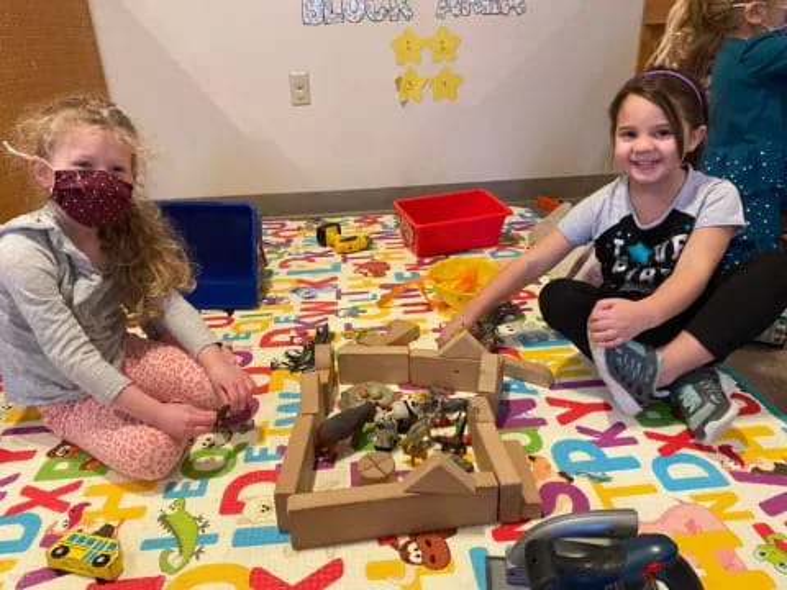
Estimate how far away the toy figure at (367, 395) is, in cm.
91.2
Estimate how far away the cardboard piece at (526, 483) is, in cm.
71.9
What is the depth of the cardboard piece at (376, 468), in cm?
73.5
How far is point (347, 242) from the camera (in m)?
1.578
